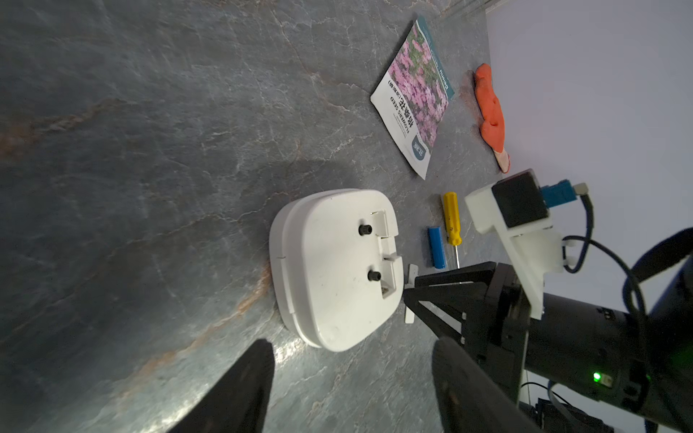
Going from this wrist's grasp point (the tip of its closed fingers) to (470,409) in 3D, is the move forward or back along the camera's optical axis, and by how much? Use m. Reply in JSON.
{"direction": "back", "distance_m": 0.027}

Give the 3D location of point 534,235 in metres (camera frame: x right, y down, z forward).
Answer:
(0.115, 0.013, 0.151)

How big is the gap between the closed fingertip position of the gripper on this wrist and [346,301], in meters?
0.049

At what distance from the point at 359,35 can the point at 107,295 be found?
253 millimetres

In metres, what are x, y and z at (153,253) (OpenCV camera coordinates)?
(-0.091, 0.017, 0.113)

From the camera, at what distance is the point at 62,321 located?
9.3 centimetres

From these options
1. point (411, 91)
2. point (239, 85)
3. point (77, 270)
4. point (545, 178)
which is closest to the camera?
point (77, 270)

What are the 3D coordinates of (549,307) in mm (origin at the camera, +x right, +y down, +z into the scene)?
(129, 57, 157)

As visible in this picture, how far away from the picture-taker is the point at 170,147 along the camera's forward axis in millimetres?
120

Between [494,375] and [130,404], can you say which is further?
[494,375]

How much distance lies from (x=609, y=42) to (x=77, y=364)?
2.631 ft

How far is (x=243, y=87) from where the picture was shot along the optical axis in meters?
0.148

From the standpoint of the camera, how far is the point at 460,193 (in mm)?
382

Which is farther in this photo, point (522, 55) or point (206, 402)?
point (522, 55)

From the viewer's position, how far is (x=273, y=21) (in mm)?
165

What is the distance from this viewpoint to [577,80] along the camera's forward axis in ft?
1.641

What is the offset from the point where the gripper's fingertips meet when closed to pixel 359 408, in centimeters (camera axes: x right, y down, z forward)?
(0.8, 10.0, 10.5)

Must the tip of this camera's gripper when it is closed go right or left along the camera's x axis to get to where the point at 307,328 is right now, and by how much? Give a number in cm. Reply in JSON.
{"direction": "left", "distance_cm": 2.3}

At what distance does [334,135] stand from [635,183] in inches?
24.13

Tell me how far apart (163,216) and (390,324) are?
0.201 metres

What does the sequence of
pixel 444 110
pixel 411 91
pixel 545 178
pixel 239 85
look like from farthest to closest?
pixel 545 178 > pixel 444 110 > pixel 411 91 > pixel 239 85

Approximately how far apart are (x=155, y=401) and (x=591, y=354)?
0.226 metres

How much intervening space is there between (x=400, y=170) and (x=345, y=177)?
85 millimetres

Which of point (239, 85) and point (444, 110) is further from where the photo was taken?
point (444, 110)

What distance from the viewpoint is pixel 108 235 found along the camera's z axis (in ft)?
0.338

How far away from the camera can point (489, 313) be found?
0.162m

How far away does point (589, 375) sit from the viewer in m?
0.137
